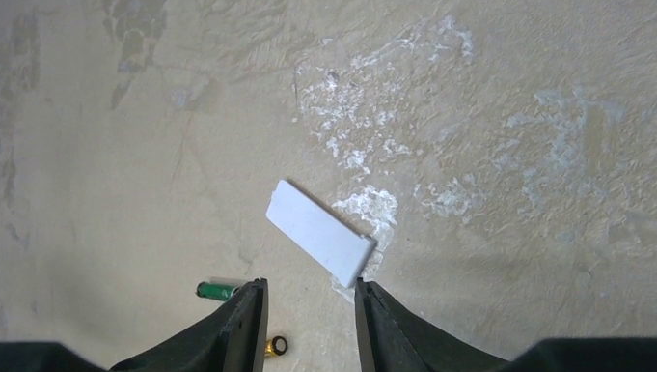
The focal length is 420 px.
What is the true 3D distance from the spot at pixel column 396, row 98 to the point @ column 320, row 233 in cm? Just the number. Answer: 7.2
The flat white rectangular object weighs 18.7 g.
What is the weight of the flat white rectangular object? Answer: 18.7 g
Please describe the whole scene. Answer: A flat white rectangular object lies at an angle on a mottled beige surface with patches of whitish marks. Below it, near the black gripper fingers, are a small green cylindrical object and a yellow-orange one with a dark round end, both partly hidden.
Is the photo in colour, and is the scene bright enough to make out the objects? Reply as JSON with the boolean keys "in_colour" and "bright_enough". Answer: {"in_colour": true, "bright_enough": true}
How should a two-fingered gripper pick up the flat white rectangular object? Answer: Grip it across its narrower width.
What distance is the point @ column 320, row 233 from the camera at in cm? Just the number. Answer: 20.4
